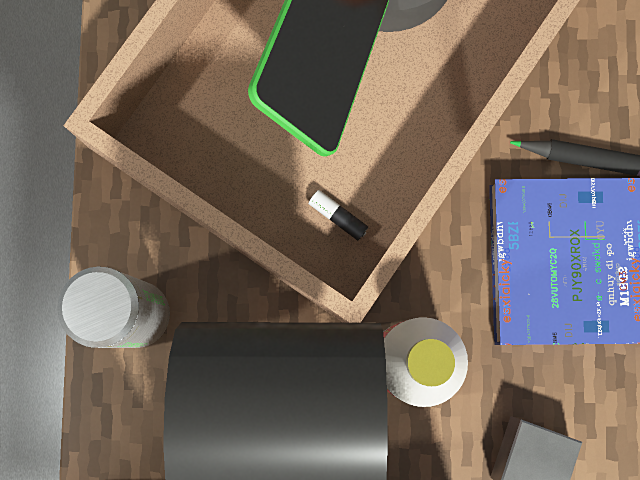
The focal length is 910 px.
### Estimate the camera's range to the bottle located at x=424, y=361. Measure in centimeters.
About 57.8 centimetres

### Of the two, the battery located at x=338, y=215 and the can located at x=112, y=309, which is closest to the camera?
The can

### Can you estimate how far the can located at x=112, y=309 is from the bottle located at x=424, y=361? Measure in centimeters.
About 20.4 centimetres

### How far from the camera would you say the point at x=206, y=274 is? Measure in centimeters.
About 73.0 centimetres

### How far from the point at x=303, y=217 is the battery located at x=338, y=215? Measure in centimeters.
About 3.1 centimetres

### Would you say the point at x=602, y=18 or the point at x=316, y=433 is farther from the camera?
The point at x=602, y=18

